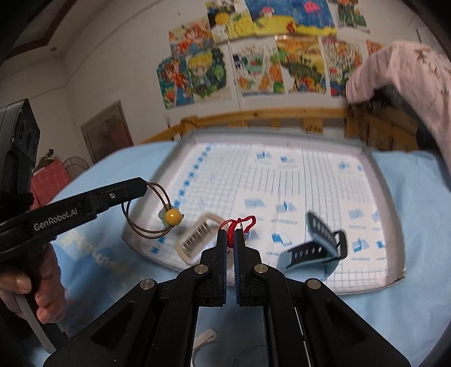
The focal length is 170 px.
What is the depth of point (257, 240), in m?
0.198
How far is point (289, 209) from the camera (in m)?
0.219
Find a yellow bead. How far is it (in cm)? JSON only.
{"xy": [172, 216], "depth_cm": 17.3}
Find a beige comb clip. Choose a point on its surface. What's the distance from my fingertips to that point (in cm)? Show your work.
Where the fingertips would meet: at (228, 238), depth ≈ 12.9 cm
Beige comb clip: at (197, 240), depth ≈ 18.6 cm
Ahead = object depth - fingertip depth = 18.6 - 12.9 = 5.7 cm
Right of the fingertips ≈ -3.3 cm
Down from the fingertips ≈ 1.9 cm
Distance = √(ahead² + right² + down²) = √(5.7² + (-3.3)² + 1.9²) = 6.9 cm
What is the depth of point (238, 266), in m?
0.084
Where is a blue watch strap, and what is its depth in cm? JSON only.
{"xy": [313, 248], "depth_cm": 12.8}
